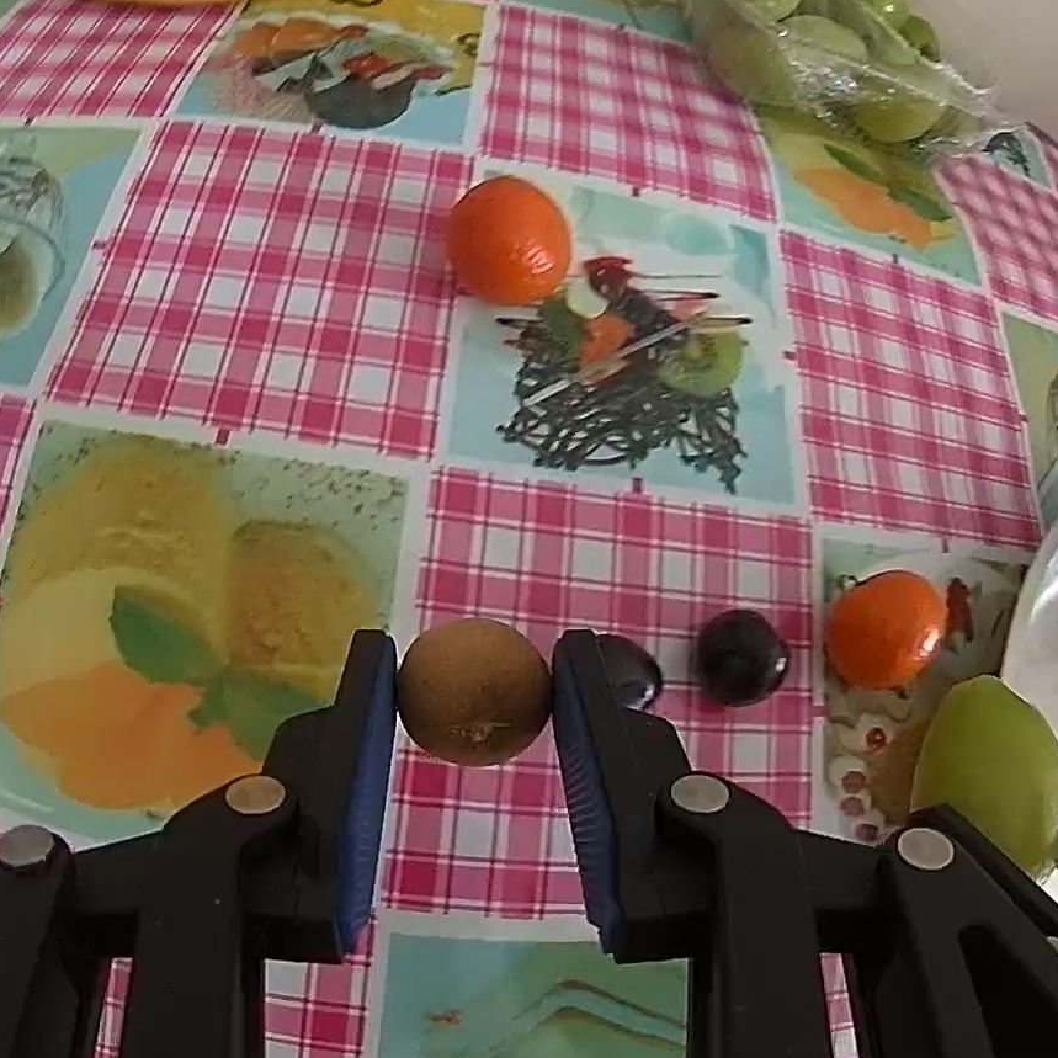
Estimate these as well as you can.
the small brown kiwi seen at <472, 694>/the orange seen at <506, 233> farther from lens: orange
the orange seen at <506, 233> width estimate (centimetres): 3.8
the green fruit seen at <993, 761> range from camera (centimetres): 11.9
